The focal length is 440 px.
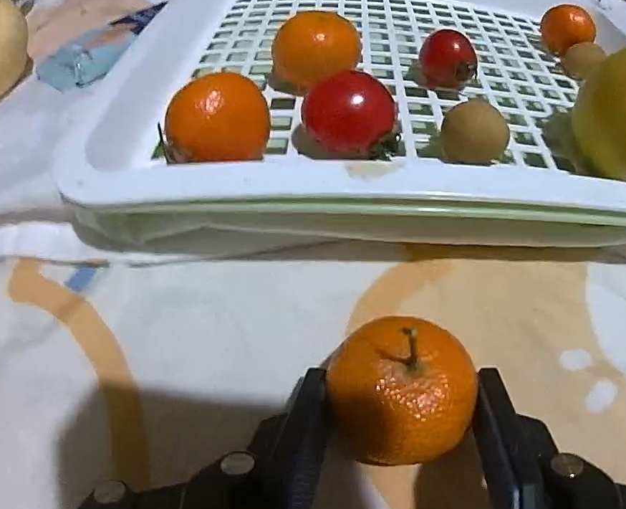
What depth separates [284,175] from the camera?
12.6 centimetres

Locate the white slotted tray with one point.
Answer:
(407,198)

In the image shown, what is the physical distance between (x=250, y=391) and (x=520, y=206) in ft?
0.33

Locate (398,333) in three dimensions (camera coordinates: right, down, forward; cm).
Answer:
(2.1, 1.9, 10.6)

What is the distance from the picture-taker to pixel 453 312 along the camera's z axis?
0.14 metres

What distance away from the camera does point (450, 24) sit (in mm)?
254

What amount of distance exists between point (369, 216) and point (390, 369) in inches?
2.01

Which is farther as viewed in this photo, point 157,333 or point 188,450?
point 157,333

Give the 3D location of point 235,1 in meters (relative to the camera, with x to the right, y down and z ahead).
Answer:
(-0.065, -0.183, 0.282)

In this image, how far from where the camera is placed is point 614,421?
11.2cm

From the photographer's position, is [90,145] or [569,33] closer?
[90,145]

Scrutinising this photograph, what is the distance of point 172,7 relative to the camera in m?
0.22

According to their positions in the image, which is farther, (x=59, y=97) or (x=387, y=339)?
(x=59, y=97)

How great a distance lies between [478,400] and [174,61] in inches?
8.38

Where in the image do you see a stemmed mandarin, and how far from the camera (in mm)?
(402, 401), 95 mm

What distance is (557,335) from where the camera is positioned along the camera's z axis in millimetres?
133

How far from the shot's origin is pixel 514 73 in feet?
0.71

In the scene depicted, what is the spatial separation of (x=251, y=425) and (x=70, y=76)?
223 millimetres

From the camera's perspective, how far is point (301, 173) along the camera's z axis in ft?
0.41
